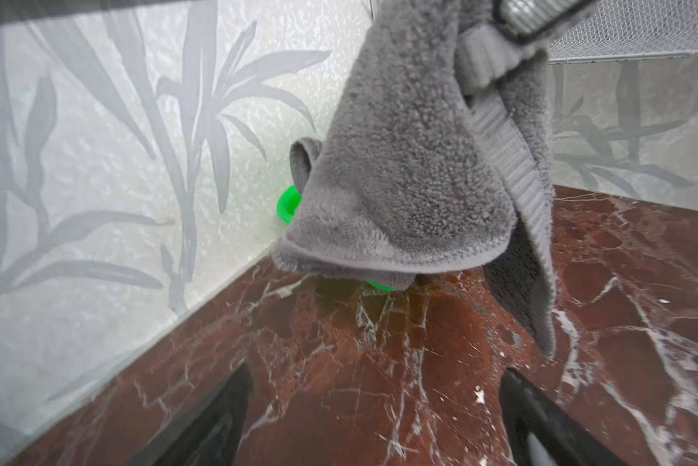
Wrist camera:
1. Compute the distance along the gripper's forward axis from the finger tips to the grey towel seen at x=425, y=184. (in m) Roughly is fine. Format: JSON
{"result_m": 0.03}
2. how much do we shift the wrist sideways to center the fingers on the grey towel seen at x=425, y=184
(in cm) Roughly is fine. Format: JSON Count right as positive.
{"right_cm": 2}
